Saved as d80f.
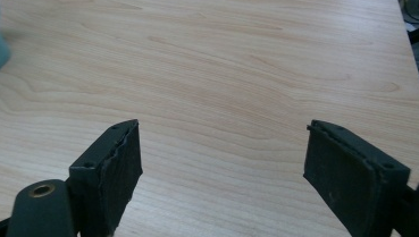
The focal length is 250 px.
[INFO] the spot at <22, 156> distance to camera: 18.7 cm.
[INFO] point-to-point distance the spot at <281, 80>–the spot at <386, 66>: 11.2 cm.
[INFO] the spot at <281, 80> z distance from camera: 24.0 cm.
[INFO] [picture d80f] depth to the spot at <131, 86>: 23.3 cm.
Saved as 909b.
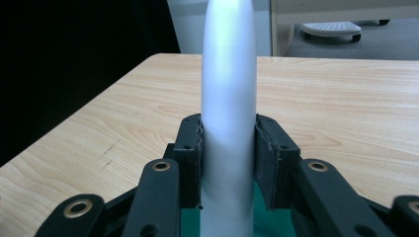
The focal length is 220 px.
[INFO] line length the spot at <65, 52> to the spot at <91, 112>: 82.7 cm.
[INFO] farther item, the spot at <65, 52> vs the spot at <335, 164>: The spot at <65, 52>.
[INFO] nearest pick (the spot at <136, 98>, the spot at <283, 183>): The spot at <283, 183>.
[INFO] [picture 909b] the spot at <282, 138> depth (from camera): 7.9 cm.
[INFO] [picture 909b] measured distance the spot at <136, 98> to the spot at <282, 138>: 34.1 cm.
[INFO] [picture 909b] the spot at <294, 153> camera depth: 7.2 cm.
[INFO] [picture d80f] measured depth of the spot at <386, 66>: 25.3 cm.
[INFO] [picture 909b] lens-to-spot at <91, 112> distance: 37.2 cm.
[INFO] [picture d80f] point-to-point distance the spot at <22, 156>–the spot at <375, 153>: 22.7 cm.
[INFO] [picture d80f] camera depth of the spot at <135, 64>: 25.2 cm.
